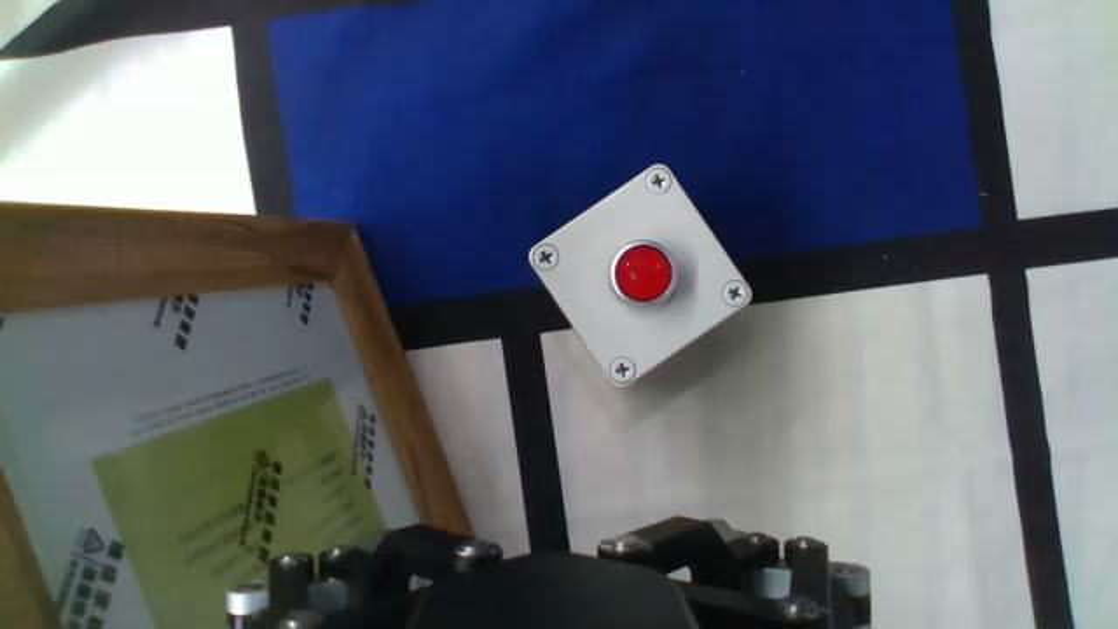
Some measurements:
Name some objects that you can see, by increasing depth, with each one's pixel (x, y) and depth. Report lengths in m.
- wooden picture frame: [49, 255]; 0.232 m
- white box with red button: [640, 275]; 0.333 m

